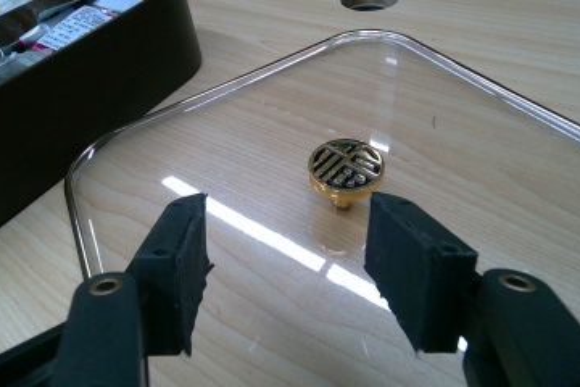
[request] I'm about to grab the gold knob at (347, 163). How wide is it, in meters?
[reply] 0.034 m
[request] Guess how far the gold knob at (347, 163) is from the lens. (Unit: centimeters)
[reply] 15.3 cm
